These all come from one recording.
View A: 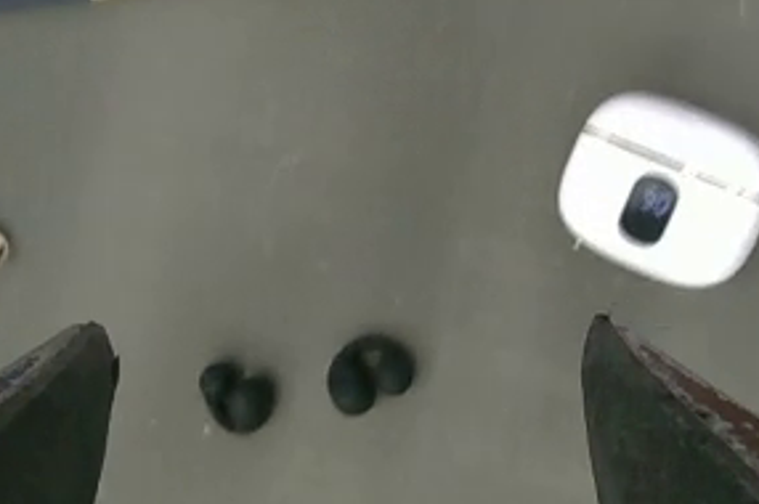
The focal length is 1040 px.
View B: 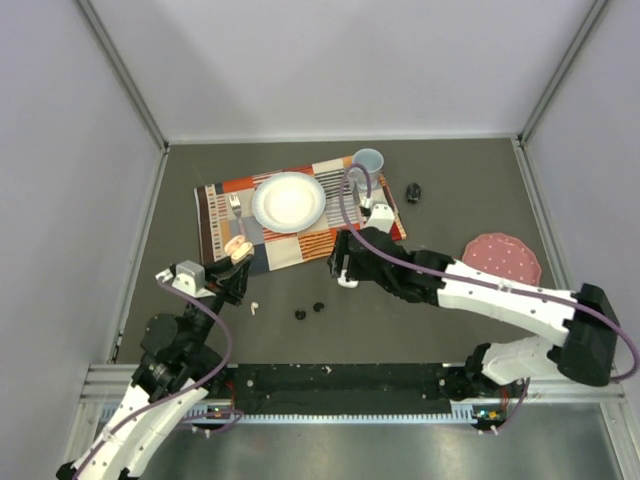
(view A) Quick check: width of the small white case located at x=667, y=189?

5.2 cm

